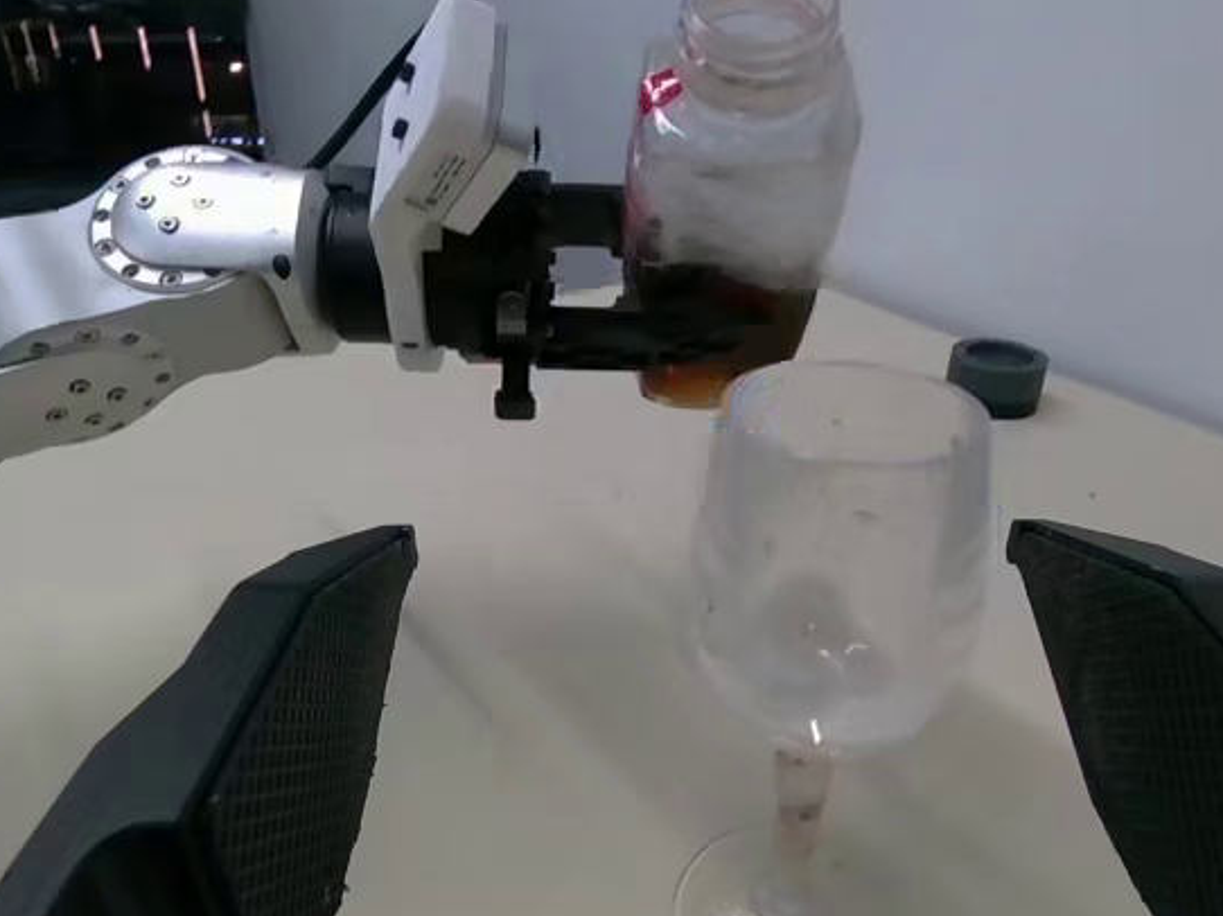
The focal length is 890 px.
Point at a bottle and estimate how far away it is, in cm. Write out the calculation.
Pixel: (748, 168)
Edges: (629, 159), (844, 197)
Apparent span = √((844 − 629)² + (197 − 159)²) = 218 px
Real span ≈ 5.9 cm
Depth = focal length × real span / apparent span = 890 × 5.9 / 218 = 24.1 cm
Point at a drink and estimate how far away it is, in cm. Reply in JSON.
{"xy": [768, 321], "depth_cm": 26.7}
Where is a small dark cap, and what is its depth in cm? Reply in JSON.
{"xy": [1000, 371], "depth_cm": 53.4}
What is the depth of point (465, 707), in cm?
34.6
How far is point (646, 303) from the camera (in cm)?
26.7
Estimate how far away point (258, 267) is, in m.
0.257
